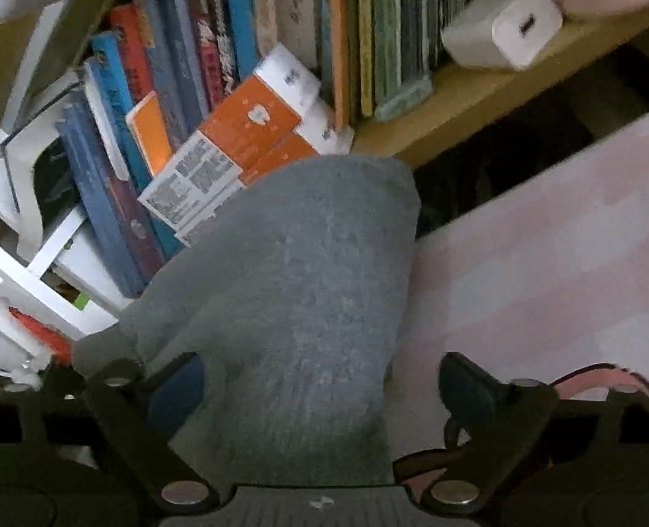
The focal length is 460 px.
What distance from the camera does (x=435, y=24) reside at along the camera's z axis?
0.752 feet

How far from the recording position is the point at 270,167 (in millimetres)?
269

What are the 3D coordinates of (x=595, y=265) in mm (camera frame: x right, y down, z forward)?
(95, 1, 141)

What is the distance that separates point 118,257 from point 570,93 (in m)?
0.476

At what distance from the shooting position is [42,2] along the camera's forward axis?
19.2cm

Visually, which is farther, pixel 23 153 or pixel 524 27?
pixel 23 153

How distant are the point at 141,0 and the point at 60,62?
280 millimetres

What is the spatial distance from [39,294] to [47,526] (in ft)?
1.483

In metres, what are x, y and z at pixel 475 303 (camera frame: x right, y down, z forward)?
(0.061, 0.016, 0.177)

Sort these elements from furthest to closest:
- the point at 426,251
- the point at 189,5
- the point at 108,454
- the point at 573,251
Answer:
the point at 189,5
the point at 426,251
the point at 573,251
the point at 108,454

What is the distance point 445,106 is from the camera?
0.221m

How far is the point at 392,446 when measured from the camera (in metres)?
0.163

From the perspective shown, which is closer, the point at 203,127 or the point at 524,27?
the point at 524,27

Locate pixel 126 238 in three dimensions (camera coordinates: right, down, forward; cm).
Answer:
(-20.3, -2.4, 44.1)

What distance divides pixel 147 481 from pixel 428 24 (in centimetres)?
25.6

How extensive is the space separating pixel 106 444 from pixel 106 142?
1.138ft

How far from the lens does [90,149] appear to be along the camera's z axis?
374 millimetres

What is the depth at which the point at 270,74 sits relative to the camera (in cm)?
23.9

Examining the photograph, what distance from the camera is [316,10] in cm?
24.8

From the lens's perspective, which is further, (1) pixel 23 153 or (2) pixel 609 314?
(1) pixel 23 153

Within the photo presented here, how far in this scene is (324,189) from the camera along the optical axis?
169 millimetres

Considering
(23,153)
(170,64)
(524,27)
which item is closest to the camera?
(524,27)

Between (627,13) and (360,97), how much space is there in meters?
0.168
